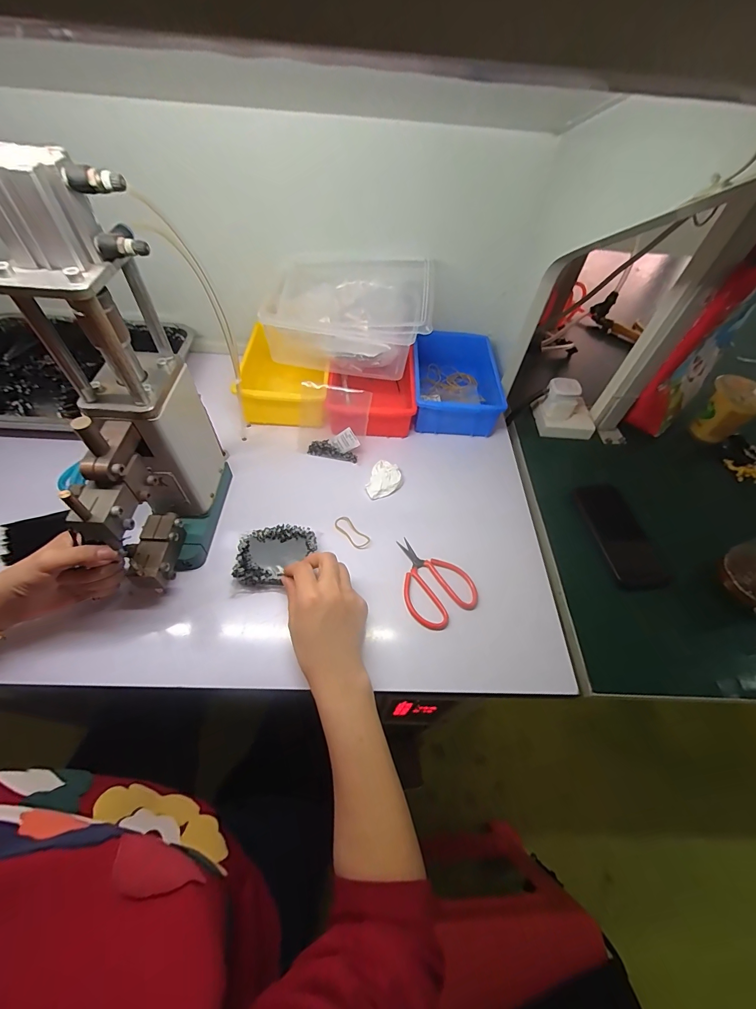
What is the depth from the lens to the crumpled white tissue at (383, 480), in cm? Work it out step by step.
Edge pixels: (383, 460), (383, 498)
Actual size parallel to the image plane ≈ 5.4 cm
Apparent size = 498 − 460 = 38 px
Focal length ≈ 380 px
Distance = focal length × actual size ÷ apparent size = 380 × 5.4 ÷ 38 = 54.0 cm
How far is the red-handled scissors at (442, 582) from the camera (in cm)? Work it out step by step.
Edge pixels: (396, 542), (475, 607)
Actual size parallel to the image plane ≈ 12.2 cm
Apparent size = √((475 − 396)² + (607 − 542)²) = 102 px
Distance = focal length × actual size ÷ apparent size = 380 × 12.2 ÷ 102 = 45.5 cm
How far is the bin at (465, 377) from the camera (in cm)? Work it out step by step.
Edge pixels: (460, 332), (460, 435)
Actual size parallel to the image plane ≈ 17.0 cm
Apparent size = 435 − 332 = 103 px
Distance = focal length × actual size ÷ apparent size = 380 × 17.0 ÷ 103 = 62.7 cm
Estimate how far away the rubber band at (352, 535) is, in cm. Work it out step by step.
Edge pixels: (337, 518), (367, 547)
Actual size parallel to the image plane ≈ 5.4 cm
Apparent size = √((367 − 337)² + (547 − 518)²) = 42 px
Distance = focal length × actual size ÷ apparent size = 380 × 5.4 ÷ 42 = 48.9 cm
